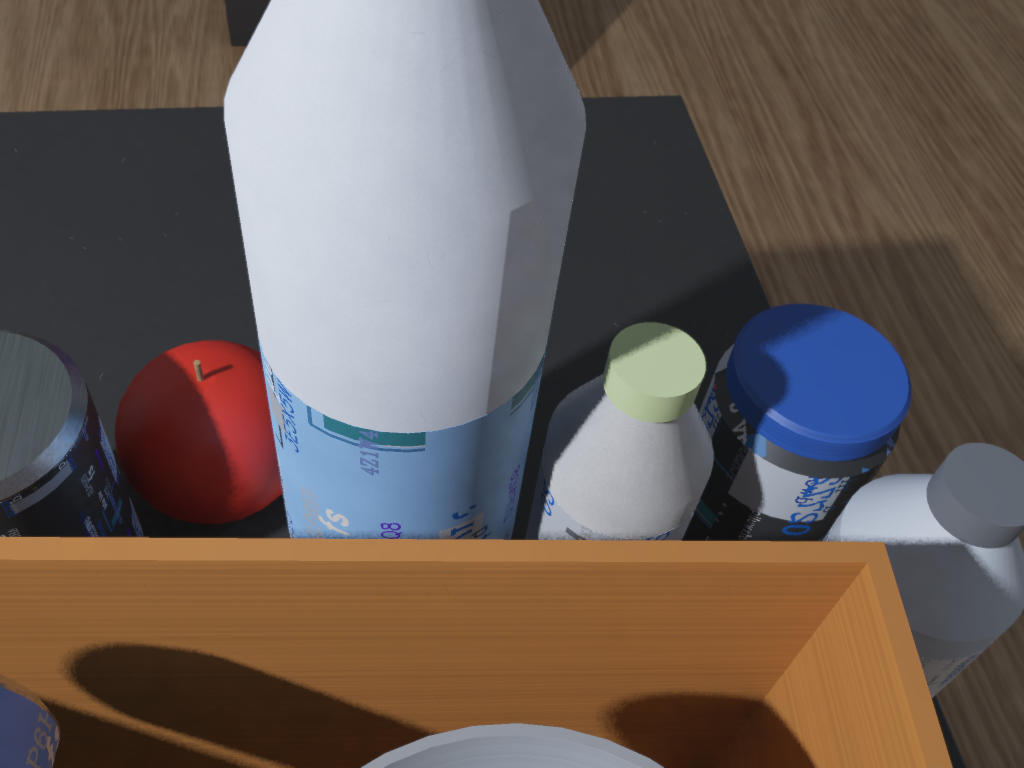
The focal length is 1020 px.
estimated depth of the jar near <797, 424>: 14.0 in.
Euclidean the bottle near <627, 445>–the jar near <797, 424>: 2.8 in.
farther object (the bottle near <627, 445> | the spot at <361, 284>): The bottle near <627, 445>.
the spot at <51, 542> distance from viewpoint: 9.4 in.
proximity winner the spot at <354, 569> vs the spot at <705, 637>: The spot at <354, 569>.
depth at the spot at <350, 93>: 8.4 in.
lens-to-spot at <45, 204> distance: 21.4 in.
